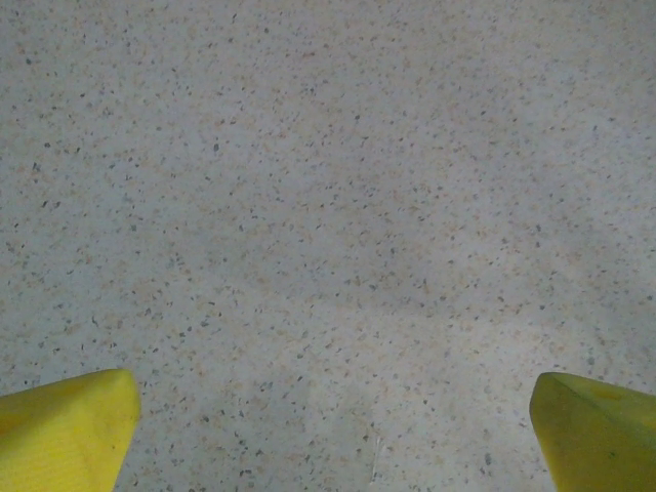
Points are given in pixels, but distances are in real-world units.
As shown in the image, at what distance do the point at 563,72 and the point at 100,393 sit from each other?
36.2 centimetres

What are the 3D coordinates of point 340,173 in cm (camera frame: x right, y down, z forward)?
(0.8, -4.5, 25.3)

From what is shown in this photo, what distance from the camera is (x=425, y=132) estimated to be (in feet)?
0.89

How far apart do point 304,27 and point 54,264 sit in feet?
0.76

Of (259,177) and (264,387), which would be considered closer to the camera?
(264,387)

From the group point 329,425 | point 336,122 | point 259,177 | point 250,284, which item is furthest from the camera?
point 336,122

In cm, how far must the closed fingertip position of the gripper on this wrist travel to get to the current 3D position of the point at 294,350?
12.2

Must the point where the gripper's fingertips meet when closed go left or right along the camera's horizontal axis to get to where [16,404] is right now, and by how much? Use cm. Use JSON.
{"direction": "left", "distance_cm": 5.9}

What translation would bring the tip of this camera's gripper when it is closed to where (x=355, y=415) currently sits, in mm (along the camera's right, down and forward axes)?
(13, 53, 111)

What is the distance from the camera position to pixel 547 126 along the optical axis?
0.939ft

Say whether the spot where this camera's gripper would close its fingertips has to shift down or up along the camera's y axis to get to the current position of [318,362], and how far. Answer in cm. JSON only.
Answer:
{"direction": "down", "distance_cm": 2.8}

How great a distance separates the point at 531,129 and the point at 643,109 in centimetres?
10.1

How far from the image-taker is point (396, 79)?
0.28m

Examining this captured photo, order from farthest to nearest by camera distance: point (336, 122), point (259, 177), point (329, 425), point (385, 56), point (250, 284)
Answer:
1. point (385, 56)
2. point (336, 122)
3. point (259, 177)
4. point (250, 284)
5. point (329, 425)

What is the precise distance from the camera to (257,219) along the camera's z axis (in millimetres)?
235

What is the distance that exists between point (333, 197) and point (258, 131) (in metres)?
0.07

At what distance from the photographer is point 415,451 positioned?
0.20 metres

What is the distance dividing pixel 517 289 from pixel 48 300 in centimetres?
26.2

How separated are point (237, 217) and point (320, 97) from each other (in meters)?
0.10

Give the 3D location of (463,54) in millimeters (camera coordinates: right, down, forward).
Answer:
(104, -145, 302)

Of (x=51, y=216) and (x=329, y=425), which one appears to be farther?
(x=51, y=216)

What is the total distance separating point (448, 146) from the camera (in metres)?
0.27

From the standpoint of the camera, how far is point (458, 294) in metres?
0.23

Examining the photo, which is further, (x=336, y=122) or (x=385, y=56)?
(x=385, y=56)

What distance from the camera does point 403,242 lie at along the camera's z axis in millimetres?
241

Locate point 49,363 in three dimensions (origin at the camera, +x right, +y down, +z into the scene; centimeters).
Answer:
(-13.8, 5.9, 19.6)

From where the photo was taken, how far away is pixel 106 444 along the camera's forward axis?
0.272ft
